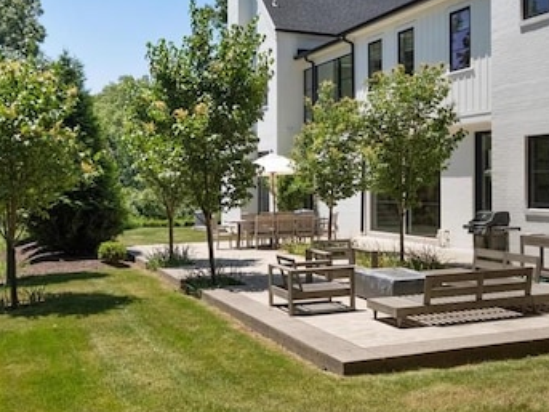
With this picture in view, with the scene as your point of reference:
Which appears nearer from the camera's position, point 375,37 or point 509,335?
point 509,335

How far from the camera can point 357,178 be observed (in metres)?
17.3

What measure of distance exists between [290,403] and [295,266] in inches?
177

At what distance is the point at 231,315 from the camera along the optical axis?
34.8 ft

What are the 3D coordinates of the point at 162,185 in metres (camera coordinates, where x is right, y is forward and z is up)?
(-2.39, 15.20, 0.45)

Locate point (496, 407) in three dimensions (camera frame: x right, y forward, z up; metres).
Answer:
(1.89, 5.98, -1.71)

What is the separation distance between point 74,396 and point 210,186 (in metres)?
6.44

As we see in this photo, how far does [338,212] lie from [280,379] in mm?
15962

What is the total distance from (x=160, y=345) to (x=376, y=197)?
43.1ft

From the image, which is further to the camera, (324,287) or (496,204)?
(496,204)

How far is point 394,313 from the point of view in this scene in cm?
868

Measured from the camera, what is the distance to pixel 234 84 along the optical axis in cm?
1282

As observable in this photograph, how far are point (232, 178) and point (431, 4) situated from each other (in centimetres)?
789

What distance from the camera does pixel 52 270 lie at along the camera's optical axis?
16.8 m

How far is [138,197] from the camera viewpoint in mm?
37605

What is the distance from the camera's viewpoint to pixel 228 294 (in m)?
11.7

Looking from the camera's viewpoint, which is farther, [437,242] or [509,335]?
[437,242]

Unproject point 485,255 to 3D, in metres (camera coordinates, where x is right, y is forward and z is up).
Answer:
(3.74, 12.37, -0.87)

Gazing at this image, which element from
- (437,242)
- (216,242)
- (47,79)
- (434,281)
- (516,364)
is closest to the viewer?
(516,364)

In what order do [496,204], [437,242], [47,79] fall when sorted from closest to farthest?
[47,79] → [496,204] → [437,242]

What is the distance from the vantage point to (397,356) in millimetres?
7254

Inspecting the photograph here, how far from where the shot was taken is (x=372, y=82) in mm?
14206

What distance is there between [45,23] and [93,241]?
3334 cm
